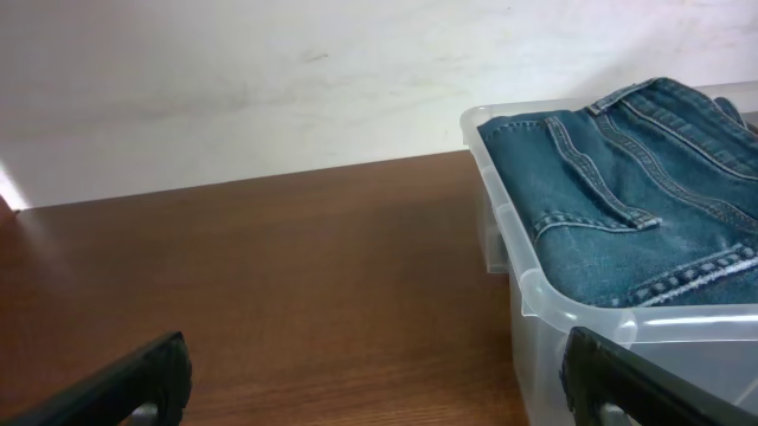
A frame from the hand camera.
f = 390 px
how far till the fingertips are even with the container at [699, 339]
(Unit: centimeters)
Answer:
3.8 centimeters.
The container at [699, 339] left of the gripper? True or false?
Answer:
False.
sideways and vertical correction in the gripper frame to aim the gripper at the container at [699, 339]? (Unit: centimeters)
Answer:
Right 12.1 centimeters; down 3.3 centimeters.
